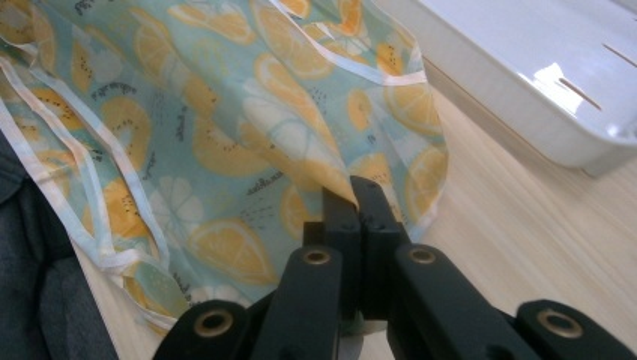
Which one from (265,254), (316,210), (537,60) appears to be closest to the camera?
(316,210)

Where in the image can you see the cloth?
[226, 135]

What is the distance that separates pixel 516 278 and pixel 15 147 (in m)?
0.277

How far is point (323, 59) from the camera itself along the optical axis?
0.196 metres

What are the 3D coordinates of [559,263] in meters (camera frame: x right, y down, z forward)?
(0.136, 0.047, 0.182)

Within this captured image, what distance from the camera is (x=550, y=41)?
0.866 ft

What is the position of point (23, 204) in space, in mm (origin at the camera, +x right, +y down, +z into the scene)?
(-208, 18, 229)

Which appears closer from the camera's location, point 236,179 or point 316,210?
point 316,210

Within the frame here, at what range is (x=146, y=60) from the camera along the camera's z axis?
0.536ft

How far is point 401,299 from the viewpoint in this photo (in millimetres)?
67

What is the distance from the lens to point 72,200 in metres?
0.166

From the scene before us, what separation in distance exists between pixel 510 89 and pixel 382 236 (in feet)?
0.595

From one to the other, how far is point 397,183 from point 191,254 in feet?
0.370

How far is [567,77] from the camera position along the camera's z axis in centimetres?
24.6

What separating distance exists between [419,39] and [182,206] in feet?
0.654

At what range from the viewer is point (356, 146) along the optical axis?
0.559 feet

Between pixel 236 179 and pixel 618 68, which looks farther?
pixel 618 68

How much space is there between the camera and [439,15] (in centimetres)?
21.5
